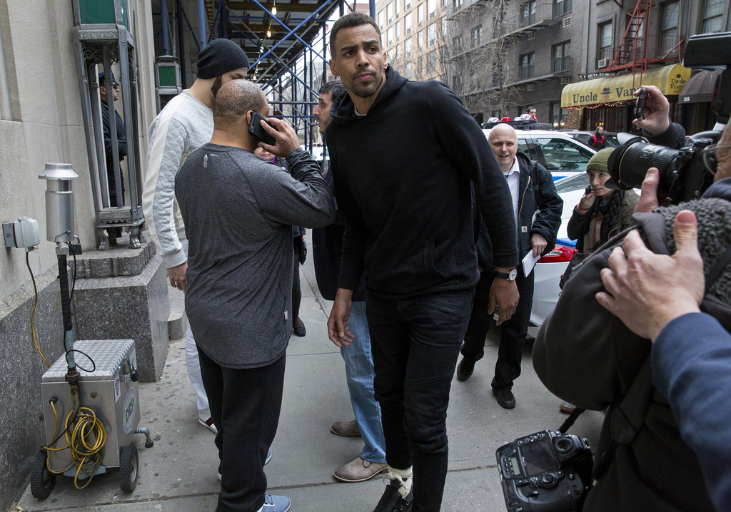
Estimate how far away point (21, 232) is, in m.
2.697
